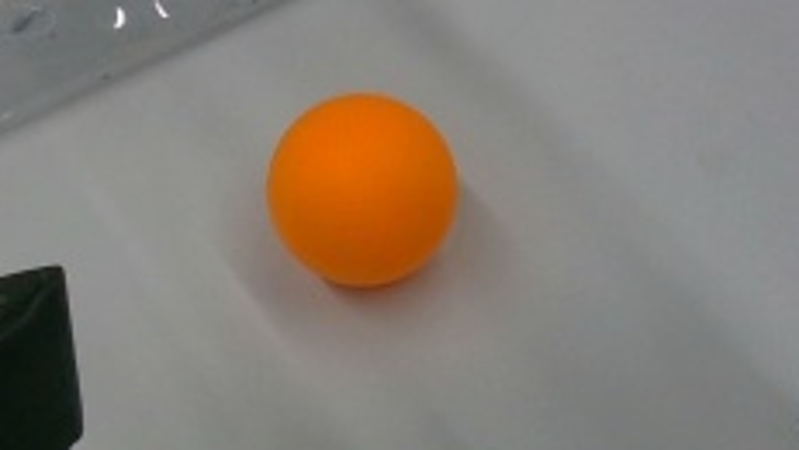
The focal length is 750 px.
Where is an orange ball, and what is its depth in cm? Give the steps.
Position in the image: (364, 171)
Edge pixels: (319, 275), (405, 104)
Size in pixels = √((405 − 319)² + (275 − 104)²) = 191 px
True size ≈ 3.8 cm
Depth = focal length × true size ÷ size in pixels = 750 × 3.8 ÷ 191 = 14.9 cm
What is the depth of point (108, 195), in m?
0.181
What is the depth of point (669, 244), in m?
0.175
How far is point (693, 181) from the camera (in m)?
0.184
